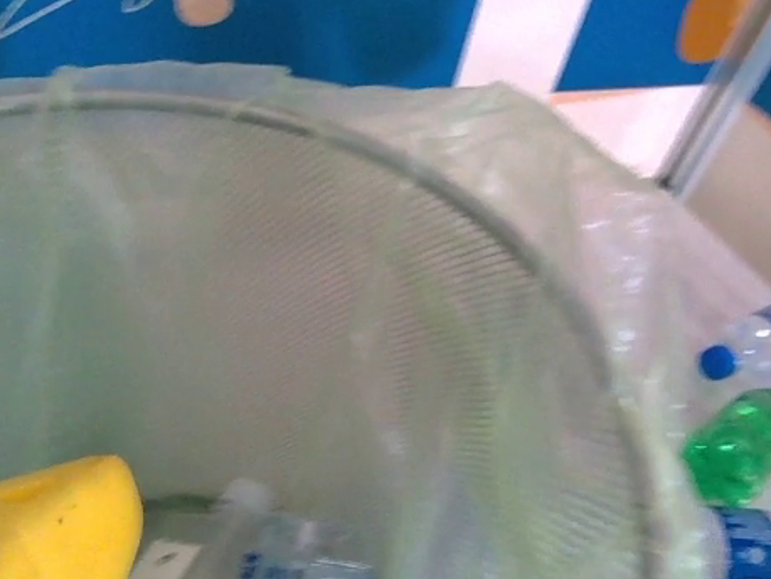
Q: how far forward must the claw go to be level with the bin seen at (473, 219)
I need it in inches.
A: 5.7 inches
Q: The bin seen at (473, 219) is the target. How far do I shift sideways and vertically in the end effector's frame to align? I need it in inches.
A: 0.1 inches to the right, 0.8 inches down
